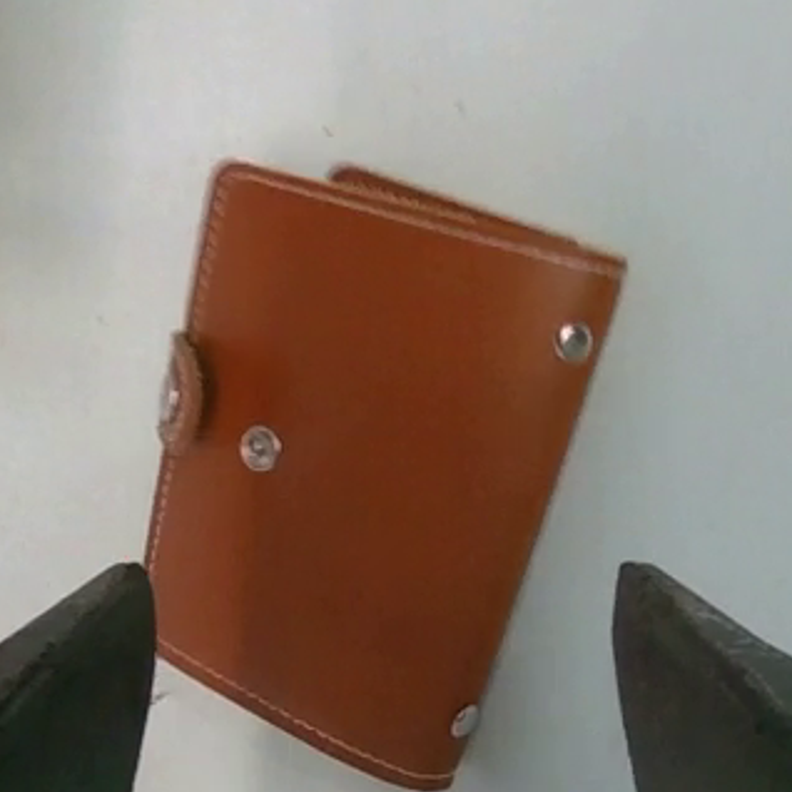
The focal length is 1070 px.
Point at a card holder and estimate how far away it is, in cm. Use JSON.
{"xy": [384, 349], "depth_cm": 19.4}
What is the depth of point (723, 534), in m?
0.182
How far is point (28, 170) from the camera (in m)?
0.290
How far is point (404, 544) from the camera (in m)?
0.195
